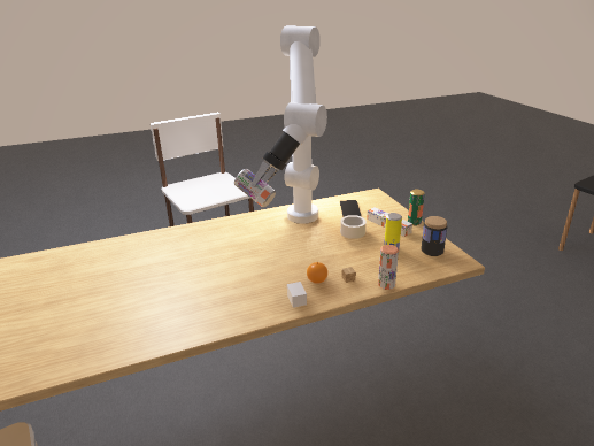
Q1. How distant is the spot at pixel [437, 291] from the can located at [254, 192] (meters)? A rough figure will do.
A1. 1.5

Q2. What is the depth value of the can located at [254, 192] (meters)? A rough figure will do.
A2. 1.4

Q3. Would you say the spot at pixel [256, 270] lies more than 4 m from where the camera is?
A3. nope

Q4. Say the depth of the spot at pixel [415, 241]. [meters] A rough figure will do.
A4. 1.6

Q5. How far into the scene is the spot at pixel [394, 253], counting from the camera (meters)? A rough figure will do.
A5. 1.3

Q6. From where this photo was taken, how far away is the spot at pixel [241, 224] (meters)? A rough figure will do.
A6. 1.8

